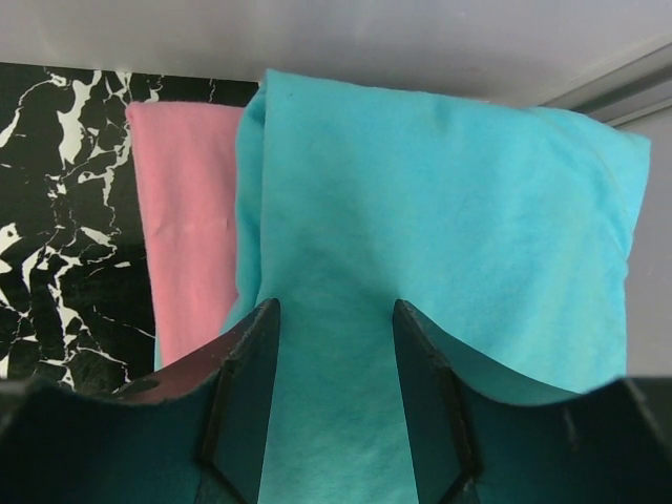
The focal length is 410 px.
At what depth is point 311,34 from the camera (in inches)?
7.11

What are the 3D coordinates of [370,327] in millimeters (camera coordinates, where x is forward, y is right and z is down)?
(150, 11, 26)

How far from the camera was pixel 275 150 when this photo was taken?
0.477 ft

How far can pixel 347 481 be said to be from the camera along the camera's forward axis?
0.475 ft

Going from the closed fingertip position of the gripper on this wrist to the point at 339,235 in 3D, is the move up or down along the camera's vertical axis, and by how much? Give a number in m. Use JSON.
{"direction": "up", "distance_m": 0.027}

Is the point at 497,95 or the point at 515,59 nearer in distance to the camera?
the point at 515,59

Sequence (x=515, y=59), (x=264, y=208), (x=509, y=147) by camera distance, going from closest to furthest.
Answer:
(x=264, y=208)
(x=509, y=147)
(x=515, y=59)

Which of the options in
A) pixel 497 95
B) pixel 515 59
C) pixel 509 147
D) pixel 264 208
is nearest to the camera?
pixel 264 208

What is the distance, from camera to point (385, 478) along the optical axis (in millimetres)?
146

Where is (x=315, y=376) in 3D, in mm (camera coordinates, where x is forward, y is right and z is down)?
(145, -9, 42)

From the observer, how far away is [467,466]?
0.219 ft

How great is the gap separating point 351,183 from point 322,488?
0.109m

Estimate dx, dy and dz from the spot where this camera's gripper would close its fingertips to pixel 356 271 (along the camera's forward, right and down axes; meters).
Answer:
(0.000, 0.008, -0.014)

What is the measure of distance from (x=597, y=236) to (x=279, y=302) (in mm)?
157

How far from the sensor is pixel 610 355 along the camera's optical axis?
20.6cm

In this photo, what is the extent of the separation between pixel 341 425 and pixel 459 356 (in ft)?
0.231

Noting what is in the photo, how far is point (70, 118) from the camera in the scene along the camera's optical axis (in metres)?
0.183

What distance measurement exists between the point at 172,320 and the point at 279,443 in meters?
0.061

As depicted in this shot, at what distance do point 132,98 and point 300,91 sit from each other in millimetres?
97

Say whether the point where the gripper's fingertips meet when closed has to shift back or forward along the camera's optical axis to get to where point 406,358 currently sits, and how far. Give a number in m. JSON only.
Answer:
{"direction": "back", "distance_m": 0.026}

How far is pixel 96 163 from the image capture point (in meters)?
0.185

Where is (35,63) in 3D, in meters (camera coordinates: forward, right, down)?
(0.178, -0.134, -0.085)

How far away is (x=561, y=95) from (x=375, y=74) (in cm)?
14.6

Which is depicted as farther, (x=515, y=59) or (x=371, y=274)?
(x=515, y=59)

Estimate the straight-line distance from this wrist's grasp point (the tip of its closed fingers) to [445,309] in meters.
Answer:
0.044

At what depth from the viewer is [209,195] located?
0.522ft

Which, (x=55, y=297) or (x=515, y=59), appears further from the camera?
(x=515, y=59)
